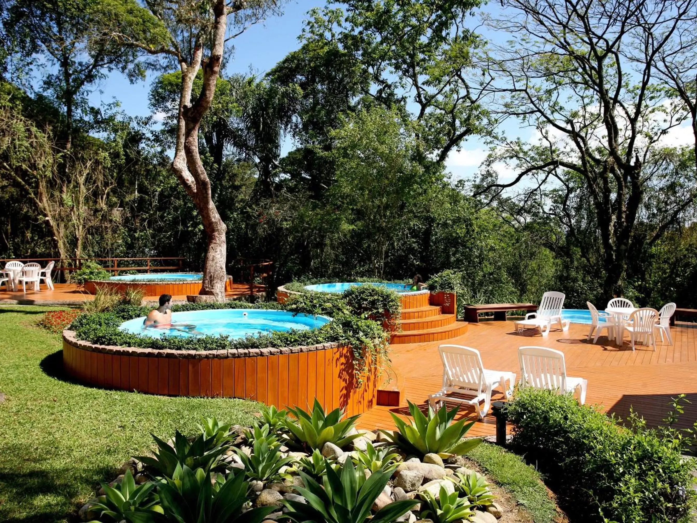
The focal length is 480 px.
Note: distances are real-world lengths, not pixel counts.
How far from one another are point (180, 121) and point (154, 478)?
34.1 ft

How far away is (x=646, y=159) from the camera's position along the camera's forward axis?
17.2m

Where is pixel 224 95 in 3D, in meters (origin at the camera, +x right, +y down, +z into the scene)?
(-5.11, -6.85, 19.58)

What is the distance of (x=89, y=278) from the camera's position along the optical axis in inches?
581

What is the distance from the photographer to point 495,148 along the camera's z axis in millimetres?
18625

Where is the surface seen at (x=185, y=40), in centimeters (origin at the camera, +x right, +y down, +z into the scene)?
(-462, -627, 1343)

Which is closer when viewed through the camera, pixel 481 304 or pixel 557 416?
pixel 557 416

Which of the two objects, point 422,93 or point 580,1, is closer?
point 580,1

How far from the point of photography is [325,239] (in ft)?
53.9

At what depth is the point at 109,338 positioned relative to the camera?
18.2 ft

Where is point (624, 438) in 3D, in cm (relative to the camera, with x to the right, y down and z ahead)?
(185, 119, 323)

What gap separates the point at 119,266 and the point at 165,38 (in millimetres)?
9015

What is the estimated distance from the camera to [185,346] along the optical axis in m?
5.25

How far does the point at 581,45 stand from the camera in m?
16.0

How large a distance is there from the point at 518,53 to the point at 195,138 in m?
11.0

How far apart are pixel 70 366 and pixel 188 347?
1782 millimetres

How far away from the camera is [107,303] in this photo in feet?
28.7

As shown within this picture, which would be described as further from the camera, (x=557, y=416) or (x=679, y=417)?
(x=679, y=417)

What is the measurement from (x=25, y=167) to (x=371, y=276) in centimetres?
1211

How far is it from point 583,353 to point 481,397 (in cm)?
443

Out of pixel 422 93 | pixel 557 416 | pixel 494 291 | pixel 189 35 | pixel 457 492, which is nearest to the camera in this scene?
pixel 457 492

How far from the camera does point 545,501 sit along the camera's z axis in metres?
3.16

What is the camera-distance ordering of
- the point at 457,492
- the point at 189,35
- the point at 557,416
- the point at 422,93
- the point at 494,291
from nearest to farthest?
the point at 457,492 → the point at 557,416 → the point at 189,35 → the point at 494,291 → the point at 422,93
